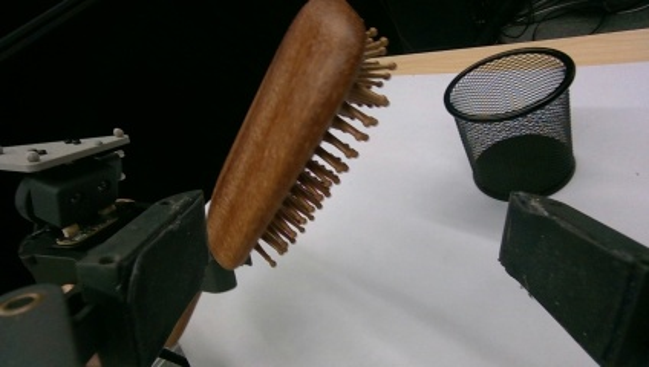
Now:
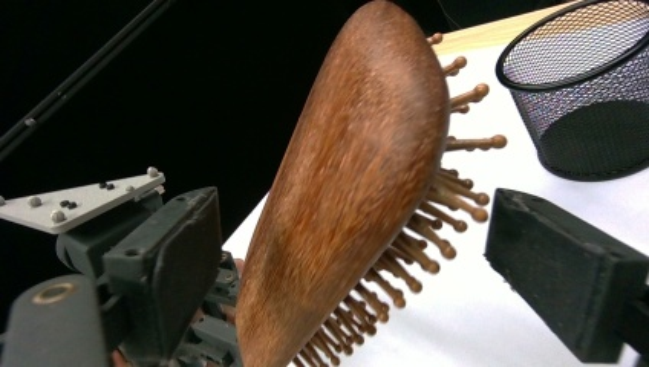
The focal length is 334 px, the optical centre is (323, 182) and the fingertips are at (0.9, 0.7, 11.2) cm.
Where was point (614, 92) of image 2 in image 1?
[535, 128]
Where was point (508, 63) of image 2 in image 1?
[455, 93]
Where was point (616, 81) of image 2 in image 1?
[537, 120]
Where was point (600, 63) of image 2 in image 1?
[528, 103]
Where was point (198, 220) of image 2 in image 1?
[181, 225]
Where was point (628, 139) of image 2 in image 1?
[543, 168]
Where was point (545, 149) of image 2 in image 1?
[479, 171]
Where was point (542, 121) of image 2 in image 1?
[479, 147]
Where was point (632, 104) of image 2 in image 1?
[549, 140]
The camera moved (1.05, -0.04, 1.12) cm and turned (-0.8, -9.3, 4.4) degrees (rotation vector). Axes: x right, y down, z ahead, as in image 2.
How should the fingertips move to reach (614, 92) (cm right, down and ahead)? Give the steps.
Same point in image 1: (535, 128)
Lens distortion: small
With the camera's turn undone = (535, 128) rotated by (0.8, 9.3, -4.4) degrees = (615, 95)
Shift in y = 95 - 92 = 3 px, too small to triangulate
Depth by eye ~ 19.7 cm
Right of the camera ~ 17.3 cm
Down from the camera ~ -5.4 cm
From the fingertips = (right, down, depth) - fingertips = (17.3, -5.4, 19.7) - (0.9, 0.7, 11.2) = (16.4, -6.1, 8.5) cm
Is that point where the fingertips would close? no
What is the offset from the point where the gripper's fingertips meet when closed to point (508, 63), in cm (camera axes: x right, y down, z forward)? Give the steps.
Same point in image 1: (455, 93)
Lens distortion: small
With the camera's turn undone = (455, 93) rotated by (0.8, 9.3, -4.4) degrees = (515, 68)
Shift in x = 515 - 508 = 7 px, too small to triangulate
Depth by eye ~ 25.1 cm
Right of the camera ~ 14.1 cm
Down from the camera ~ -9.1 cm
From the fingertips = (right, down, depth) - fingertips = (14.1, -9.1, 25.1) - (0.9, 0.7, 11.2) = (13.2, -9.8, 13.9) cm
Is that point where the fingertips would close? no
